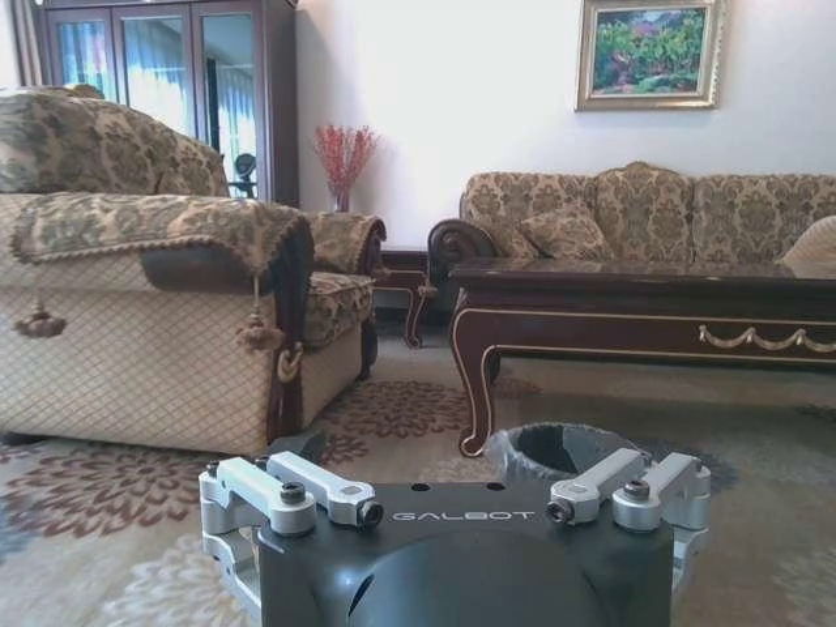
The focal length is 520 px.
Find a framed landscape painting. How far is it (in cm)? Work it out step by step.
Pixel: (648, 51)
Opposite edges: (580, 55), (719, 55)
Apparent size = 719 − 580 = 139 px
Physical size ≈ 78.1 cm
Distance = focal length × physical size ÷ apparent size = 520 × 78.1 ÷ 139 = 292.2 cm
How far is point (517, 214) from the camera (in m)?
2.973
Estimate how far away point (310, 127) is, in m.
3.425
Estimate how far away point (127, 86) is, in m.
3.173
